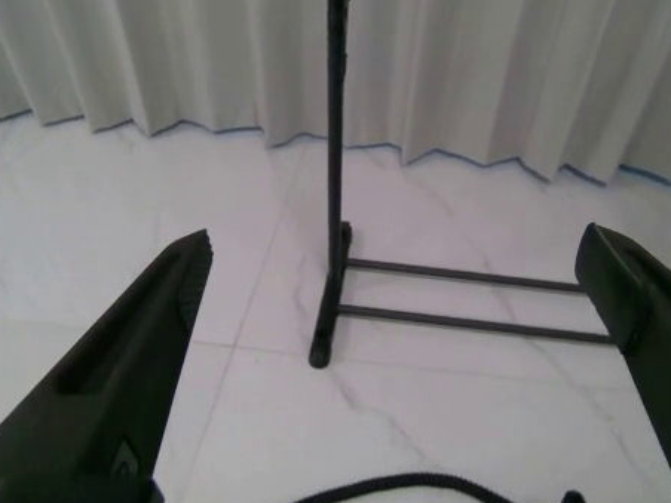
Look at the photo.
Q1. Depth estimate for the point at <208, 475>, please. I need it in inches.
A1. That's 30.1 inches.

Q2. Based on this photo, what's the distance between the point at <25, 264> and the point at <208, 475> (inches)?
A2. Somewhere around 27.0 inches.

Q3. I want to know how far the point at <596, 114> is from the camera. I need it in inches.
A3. Depth: 51.4 inches.

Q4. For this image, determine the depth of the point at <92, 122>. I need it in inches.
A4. It's about 58.5 inches away.

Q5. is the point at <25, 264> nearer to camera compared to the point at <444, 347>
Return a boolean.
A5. False

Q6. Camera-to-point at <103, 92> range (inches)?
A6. Close to 57.3 inches.

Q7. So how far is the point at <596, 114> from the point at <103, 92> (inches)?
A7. The distance is about 56.0 inches.

